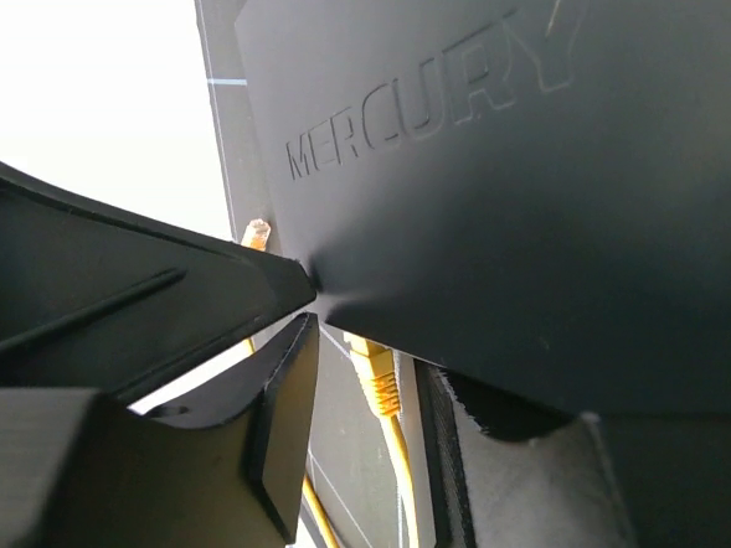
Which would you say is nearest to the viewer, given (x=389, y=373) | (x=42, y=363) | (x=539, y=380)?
(x=539, y=380)

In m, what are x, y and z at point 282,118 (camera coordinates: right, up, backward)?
(-0.024, 0.044, -0.137)

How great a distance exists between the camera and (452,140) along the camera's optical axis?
74 millimetres

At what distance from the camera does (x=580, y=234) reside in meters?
0.059

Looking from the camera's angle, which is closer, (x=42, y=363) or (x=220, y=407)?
(x=220, y=407)

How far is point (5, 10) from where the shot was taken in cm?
29.2

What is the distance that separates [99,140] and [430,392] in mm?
335

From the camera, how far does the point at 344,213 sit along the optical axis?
116 millimetres

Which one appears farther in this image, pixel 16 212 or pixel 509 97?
pixel 16 212

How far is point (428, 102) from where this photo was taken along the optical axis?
0.077m

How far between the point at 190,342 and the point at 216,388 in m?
0.041

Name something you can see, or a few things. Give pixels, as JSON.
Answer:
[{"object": "yellow plug", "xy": [371, 376]}]

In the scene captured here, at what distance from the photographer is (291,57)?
122 millimetres

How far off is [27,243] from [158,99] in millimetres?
268

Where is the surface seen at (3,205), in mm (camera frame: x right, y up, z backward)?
(-85, 16, -113)

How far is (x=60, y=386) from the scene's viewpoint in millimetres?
111

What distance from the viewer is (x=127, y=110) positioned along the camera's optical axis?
1.113 ft
